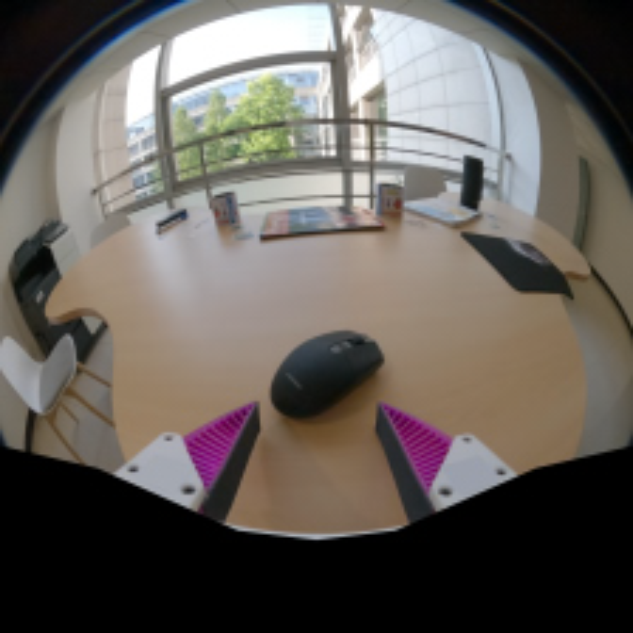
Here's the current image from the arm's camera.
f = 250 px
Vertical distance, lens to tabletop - 19.4 centimetres
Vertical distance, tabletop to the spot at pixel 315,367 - 3.8 centimetres
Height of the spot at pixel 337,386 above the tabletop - 2.5 centimetres
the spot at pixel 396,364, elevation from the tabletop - 0.0 centimetres
